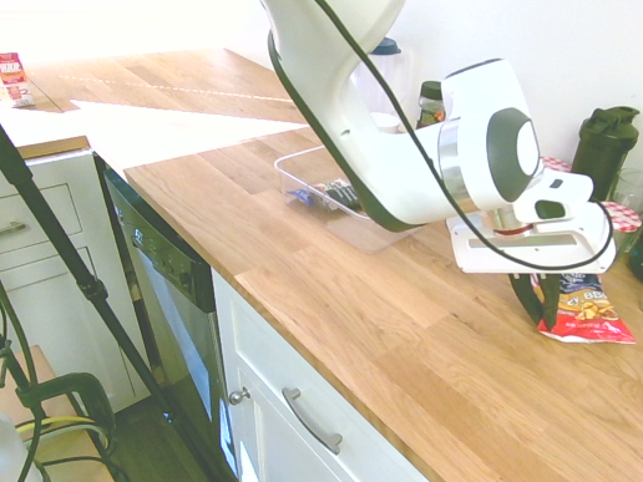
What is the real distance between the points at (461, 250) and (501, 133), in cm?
23.9
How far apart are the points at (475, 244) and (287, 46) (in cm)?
36.6
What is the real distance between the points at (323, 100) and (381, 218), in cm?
14.9
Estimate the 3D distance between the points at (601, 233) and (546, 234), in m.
0.06
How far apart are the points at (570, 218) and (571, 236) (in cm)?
3.0
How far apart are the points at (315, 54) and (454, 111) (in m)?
0.17
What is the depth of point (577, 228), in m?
0.52
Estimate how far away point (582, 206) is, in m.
0.51
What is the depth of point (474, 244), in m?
0.63
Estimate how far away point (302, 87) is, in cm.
37.9
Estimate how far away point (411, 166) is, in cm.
46.2
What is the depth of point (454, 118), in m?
0.46
